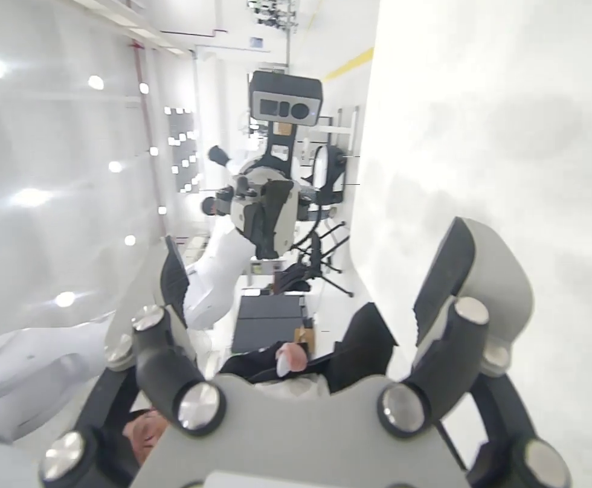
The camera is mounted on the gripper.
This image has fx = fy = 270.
- Which one is less deep in the scene, pixel (26,238) or pixel (141,310)? Answer in JSON.
- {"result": "pixel (141,310)"}
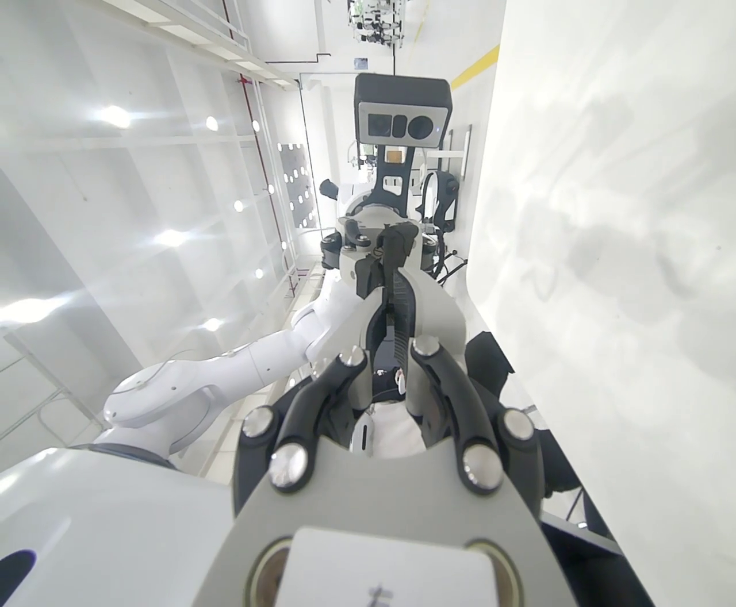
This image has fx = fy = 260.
- Which one is less deep in the scene, pixel (528,364) or pixel (410,136)? Answer in JSON.
- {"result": "pixel (410,136)"}
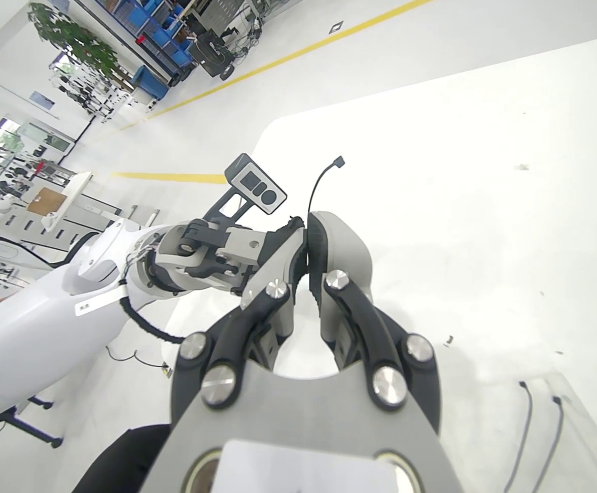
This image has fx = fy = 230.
- Which one is less deep in the scene, pixel (102,41) or pixel (119,211)? Answer in JSON.
- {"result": "pixel (119,211)"}
